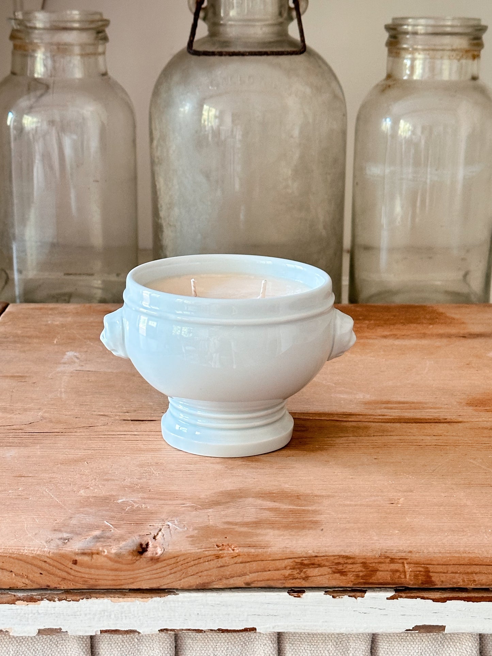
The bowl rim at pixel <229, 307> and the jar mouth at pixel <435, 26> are 488 mm apart.
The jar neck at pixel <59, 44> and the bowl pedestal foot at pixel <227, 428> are 493 mm apart.
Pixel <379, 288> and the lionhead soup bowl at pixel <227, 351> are 466 mm apart.
